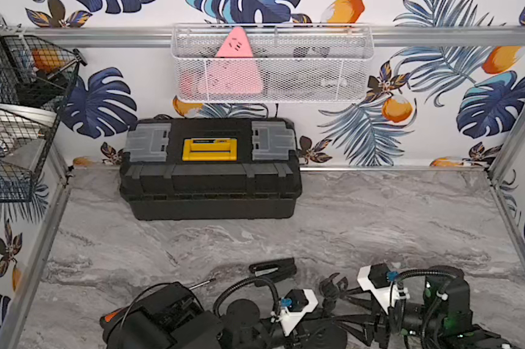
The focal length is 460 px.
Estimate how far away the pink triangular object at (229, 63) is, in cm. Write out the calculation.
Edges: (229, 32), (229, 94)
Physical span ≈ 12.2 cm
Apparent span = 94 − 32 = 62 px
Distance from the camera = focal length × physical span ÷ apparent span = 460 × 12.2 ÷ 62 = 90.5 cm
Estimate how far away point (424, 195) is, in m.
1.183
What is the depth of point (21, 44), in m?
0.943
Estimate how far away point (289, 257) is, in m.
1.054
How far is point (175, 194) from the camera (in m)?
1.028
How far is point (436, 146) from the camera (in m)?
1.228
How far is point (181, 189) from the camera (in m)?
1.027
